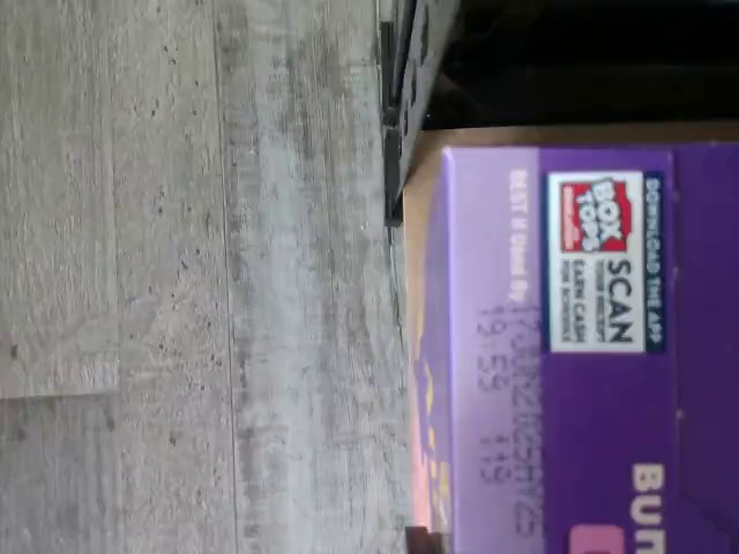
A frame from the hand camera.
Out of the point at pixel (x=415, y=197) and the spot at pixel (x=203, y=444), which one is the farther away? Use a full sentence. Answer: Between the spot at pixel (x=203, y=444) and the point at pixel (x=415, y=197), the one that lies farther from the camera is the spot at pixel (x=203, y=444).
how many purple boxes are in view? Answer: There is one purple box.
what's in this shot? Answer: A close, slightly blurry view of a purple printed box on its side on a tan surface, with a dark metal bracket-like part above it and grey wood-look flooring to the left.
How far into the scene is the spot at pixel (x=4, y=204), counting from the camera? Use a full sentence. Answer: The spot at pixel (x=4, y=204) appears at a camera distance of 0.364 meters.
